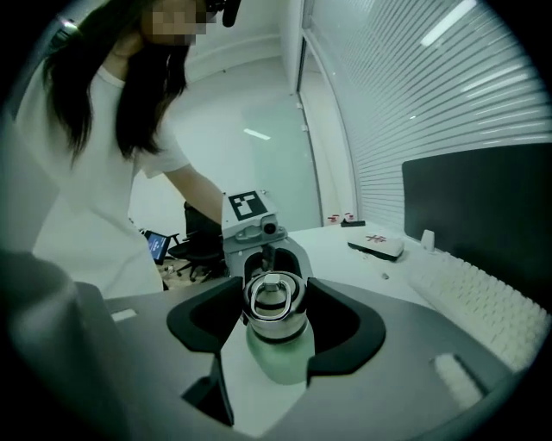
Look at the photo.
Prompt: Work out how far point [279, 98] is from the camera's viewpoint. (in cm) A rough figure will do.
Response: 142 cm.

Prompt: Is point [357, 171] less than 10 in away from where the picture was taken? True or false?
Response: False.

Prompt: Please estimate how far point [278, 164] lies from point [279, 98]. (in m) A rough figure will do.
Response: 0.96 m.

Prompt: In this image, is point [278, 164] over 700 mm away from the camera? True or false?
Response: True.

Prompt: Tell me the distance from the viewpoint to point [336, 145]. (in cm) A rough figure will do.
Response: 146 cm.

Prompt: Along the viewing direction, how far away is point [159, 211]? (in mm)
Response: 1819 mm.

